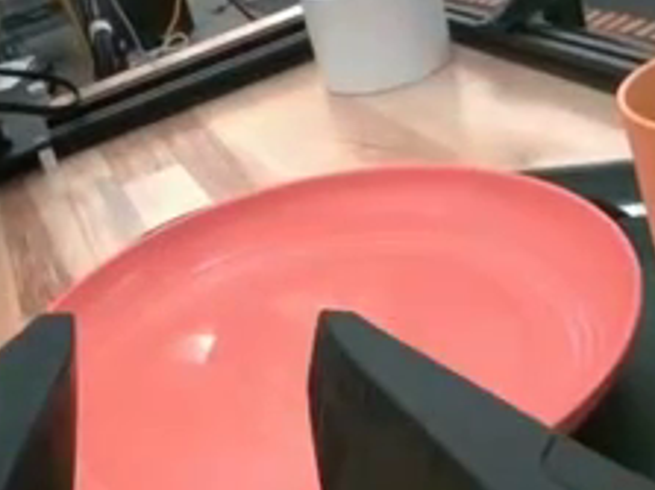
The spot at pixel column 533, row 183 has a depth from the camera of 17 inches.
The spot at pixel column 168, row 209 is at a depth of 23 inches.
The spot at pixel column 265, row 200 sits 20 inches from the camera.
